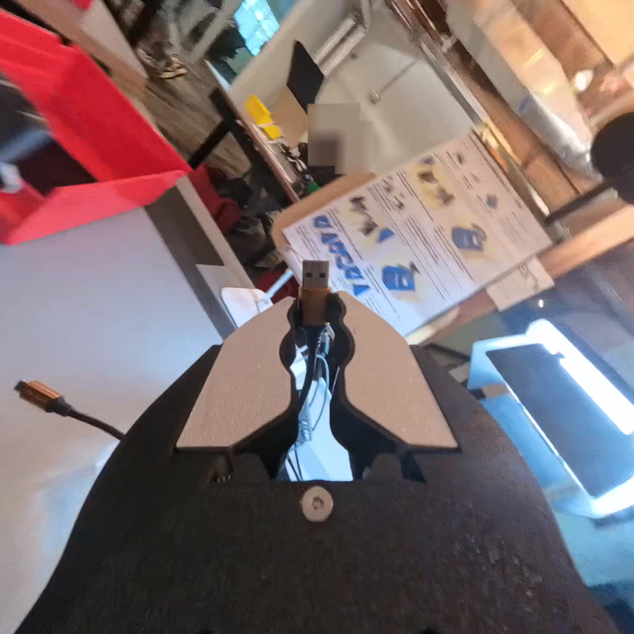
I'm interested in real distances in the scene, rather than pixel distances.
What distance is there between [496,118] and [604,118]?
1778 mm

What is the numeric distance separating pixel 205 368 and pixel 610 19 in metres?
3.576

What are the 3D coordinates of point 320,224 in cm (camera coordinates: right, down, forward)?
(0.6, -17.3, 50.0)

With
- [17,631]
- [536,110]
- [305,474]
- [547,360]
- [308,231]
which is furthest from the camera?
[536,110]

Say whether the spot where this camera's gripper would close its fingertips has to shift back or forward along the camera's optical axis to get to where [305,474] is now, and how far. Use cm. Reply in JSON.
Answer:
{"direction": "forward", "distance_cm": 29.8}

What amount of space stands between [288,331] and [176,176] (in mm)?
480

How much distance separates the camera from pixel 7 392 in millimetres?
220

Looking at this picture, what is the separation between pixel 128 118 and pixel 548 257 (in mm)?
2836

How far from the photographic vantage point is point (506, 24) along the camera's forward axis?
7.491 ft

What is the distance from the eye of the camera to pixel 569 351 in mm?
334

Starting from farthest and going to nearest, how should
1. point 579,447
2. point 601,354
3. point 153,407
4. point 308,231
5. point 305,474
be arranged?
point 601,354
point 308,231
point 305,474
point 579,447
point 153,407

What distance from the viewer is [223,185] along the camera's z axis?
2.075m

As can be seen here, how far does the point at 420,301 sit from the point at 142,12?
368.8 cm

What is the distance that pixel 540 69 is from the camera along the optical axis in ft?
7.355

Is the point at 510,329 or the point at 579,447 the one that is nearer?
the point at 579,447

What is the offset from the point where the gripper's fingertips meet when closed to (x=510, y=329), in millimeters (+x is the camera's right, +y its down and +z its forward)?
(3002, 205, 3971)

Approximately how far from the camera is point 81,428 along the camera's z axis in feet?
0.803

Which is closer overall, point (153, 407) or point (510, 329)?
point (153, 407)

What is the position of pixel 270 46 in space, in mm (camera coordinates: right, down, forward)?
(-705, -4080, 4015)

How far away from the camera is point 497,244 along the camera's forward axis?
49.9cm

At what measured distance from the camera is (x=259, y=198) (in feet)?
7.492

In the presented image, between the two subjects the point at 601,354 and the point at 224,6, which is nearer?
the point at 601,354

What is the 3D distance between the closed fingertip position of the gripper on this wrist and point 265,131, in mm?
2418

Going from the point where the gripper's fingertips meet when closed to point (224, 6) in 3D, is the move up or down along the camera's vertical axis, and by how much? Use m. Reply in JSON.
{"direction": "up", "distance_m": 4.697}

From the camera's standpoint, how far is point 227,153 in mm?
3533

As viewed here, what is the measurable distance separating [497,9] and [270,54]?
317.9 centimetres

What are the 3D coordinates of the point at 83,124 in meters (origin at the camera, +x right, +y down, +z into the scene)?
(-0.384, -0.316, 0.437)
